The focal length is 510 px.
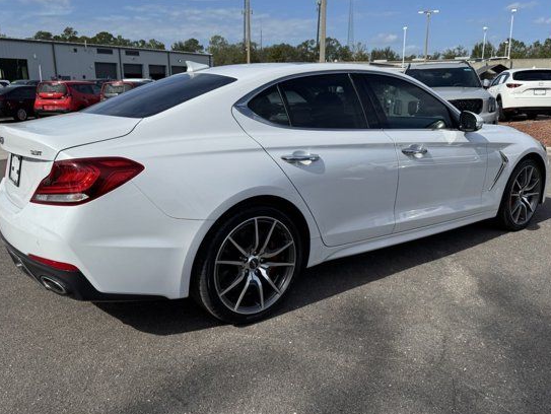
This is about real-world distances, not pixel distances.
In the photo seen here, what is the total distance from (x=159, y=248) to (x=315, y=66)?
1816 millimetres

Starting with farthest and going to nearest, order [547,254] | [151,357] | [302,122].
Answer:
[547,254]
[302,122]
[151,357]

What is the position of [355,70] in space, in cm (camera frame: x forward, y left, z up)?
(388, -61, 104)

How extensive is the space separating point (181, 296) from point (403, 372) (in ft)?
4.31

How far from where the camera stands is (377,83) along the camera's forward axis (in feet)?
13.0

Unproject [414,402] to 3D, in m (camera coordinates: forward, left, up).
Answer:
(2.54, -0.69, -0.97)

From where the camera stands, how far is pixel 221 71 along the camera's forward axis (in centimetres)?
372

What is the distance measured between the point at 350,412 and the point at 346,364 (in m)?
0.41

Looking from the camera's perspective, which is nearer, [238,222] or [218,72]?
[238,222]

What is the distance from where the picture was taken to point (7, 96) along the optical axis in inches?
818

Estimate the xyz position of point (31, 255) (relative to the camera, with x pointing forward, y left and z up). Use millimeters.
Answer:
(2782, 1335, -264)

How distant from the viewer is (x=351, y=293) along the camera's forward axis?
12.4ft

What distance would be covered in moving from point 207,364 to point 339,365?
736 mm

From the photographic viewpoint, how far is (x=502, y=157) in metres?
4.82

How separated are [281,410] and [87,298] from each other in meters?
1.19

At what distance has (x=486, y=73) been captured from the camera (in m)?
30.9

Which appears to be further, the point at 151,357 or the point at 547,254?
the point at 547,254

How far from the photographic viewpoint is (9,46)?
4750 centimetres

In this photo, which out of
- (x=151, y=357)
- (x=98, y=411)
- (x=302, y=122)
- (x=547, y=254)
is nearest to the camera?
(x=98, y=411)

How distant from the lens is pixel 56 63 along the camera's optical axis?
53023 millimetres

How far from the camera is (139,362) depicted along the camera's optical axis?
287cm

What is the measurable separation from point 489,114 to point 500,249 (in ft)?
20.1
